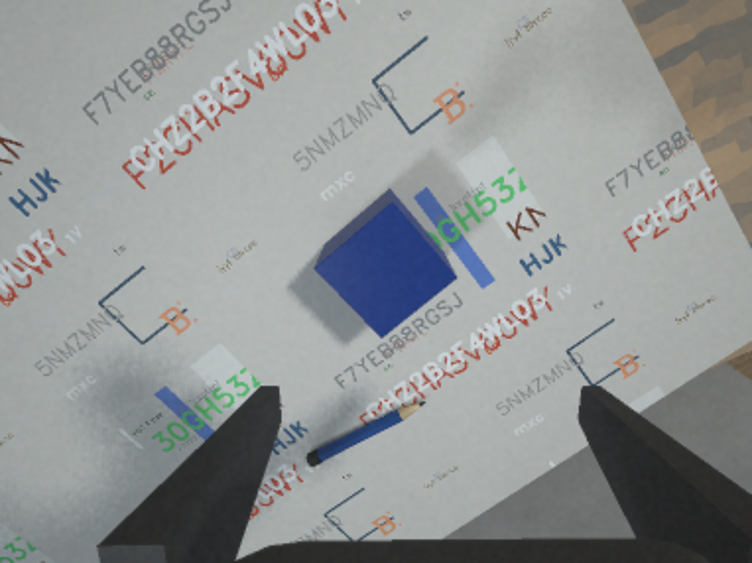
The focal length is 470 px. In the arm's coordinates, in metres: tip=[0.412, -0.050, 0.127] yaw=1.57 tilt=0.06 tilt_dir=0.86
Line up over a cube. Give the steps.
Cube: pixel (384, 264)
Spot straight below the gripper: (408, 286)
Gap right in the image ~ -0.012 m
Gap up in the image ~ 0.012 m
Image right, in the arm's axes = (cos(yaw), sin(yaw)) = (cos(1.57), sin(1.57)) = (0.001, 1.000)
Image up, in the arm's axes = (-sin(yaw), cos(yaw)) = (-1.000, 0.001)
Move = gap right * image right + gap up * image up = -0.012 * (0.001, 1.000) + 0.012 * (-1.000, 0.001) = (-0.012, -0.012) m
New position = tip + move = (0.412, -0.050) + (-0.012, -0.012) = (0.400, -0.062) m
Length of the move = sqrt((-0.012)**2 + (-0.012)**2) = 0.017 m
Lined up already (within 0.02 m)? 0.017 < 0.02, so yes
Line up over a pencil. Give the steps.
Pencil: pixel (361, 434)
Spot straight below the gripper: (408, 286)
Gap right in the image ~ -0.028 m
Gap up in the image ~ -0.122 m
Image right, in the arm's axes = (cos(yaw), sin(yaw)) = (cos(1.57), sin(1.57)) = (0.001, 1.000)
Image up, in the arm's axes = (-sin(yaw), cos(yaw)) = (-1.000, 0.001)
Move = gap right * image right + gap up * image up = -0.028 * (0.001, 1.000) + (-0.122) * (-1.000, 0.001) = (0.122, -0.028) m
New position = tip + move = (0.412, -0.050) + (0.122, -0.028) = (0.534, -0.078) m
Length of the move = sqrt(0.122**2 + (-0.028)**2) = 0.125 m
Lined up already (within 0.02 m)? 0.125 >= 0.02, so no
